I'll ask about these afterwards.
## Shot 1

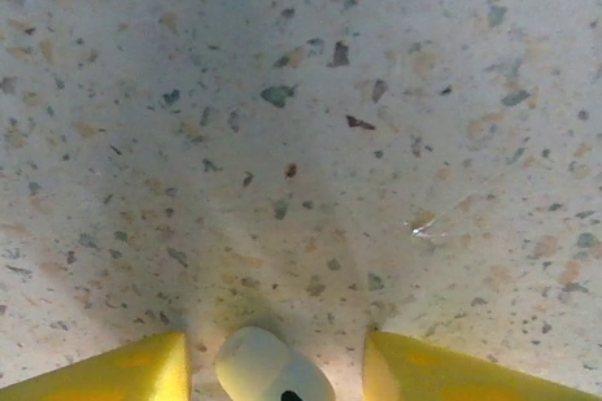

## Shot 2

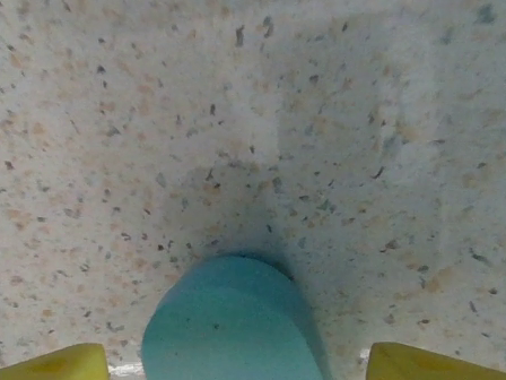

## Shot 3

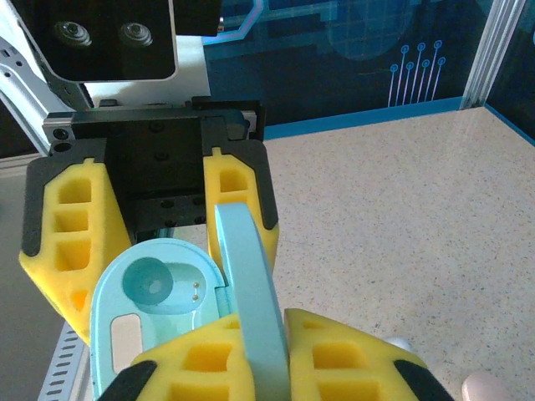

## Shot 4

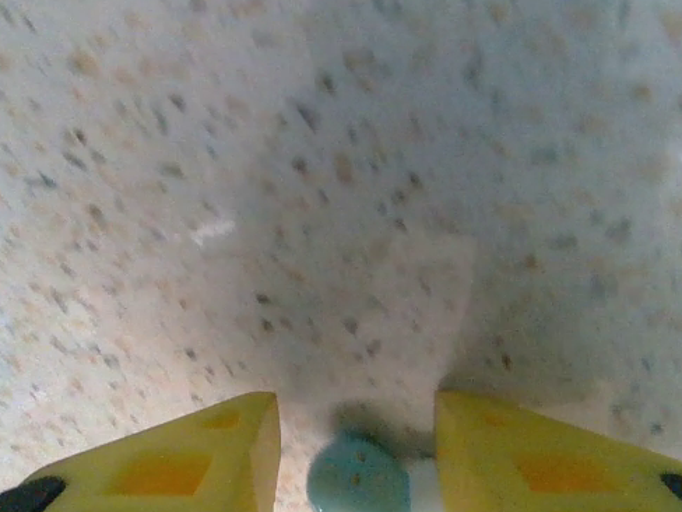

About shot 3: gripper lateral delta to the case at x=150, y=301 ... left: 0.04 m
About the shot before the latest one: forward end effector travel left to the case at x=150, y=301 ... 0.01 m
